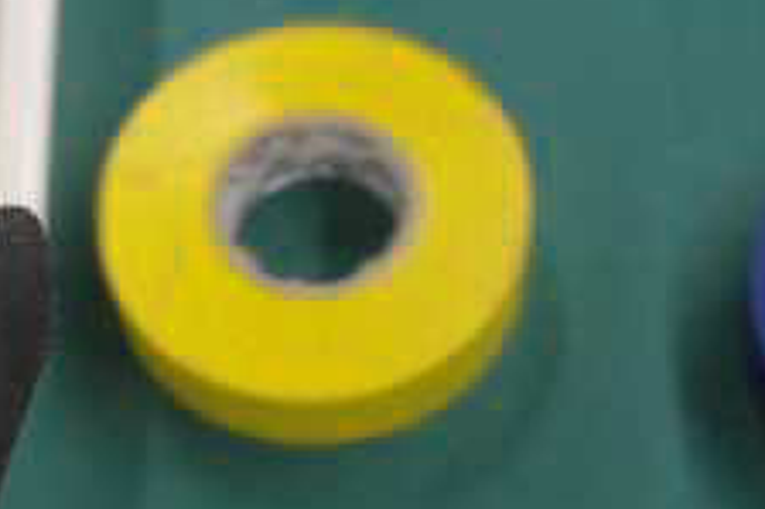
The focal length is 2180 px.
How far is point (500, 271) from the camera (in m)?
0.370
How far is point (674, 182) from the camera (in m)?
0.399
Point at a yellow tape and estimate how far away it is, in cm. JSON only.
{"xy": [305, 363], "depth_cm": 36.1}
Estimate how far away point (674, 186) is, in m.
0.399
